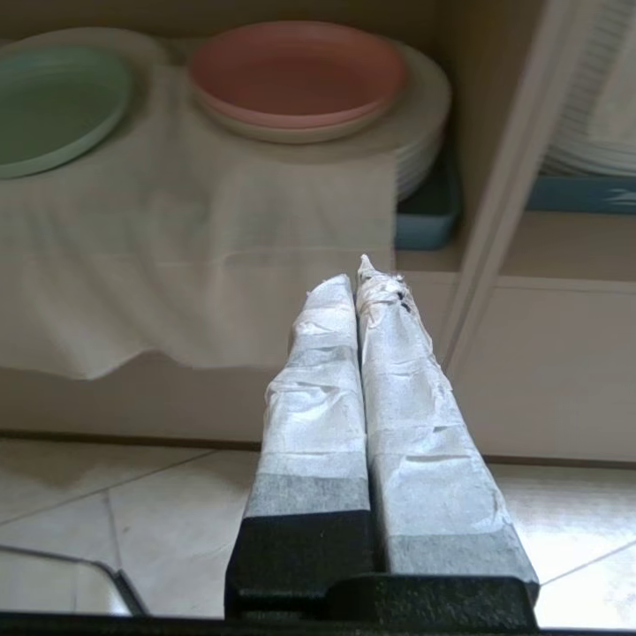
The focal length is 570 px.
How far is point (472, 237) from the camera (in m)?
0.454
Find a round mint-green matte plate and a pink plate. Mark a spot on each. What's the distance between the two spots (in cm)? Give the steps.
Round mint-green matte plate: pixel (33, 109), depth ≈ 53.0 cm
Pink plate: pixel (283, 73), depth ≈ 55.1 cm
Gap in the image plane ≈ 23.7 cm
Depth gap = 55.1 - 53.0 = 2.1 cm
Straight-line distance = √(gap in the image plane² + depth gap²) = √(23.7² + 2.1²) = 23.8 cm
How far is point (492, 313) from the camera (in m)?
0.523
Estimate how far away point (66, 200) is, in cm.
47.4
